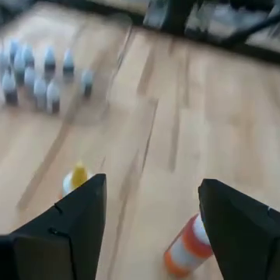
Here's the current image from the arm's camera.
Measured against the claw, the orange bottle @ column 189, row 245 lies right.
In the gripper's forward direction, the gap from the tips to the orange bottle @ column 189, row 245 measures 9 centimeters.
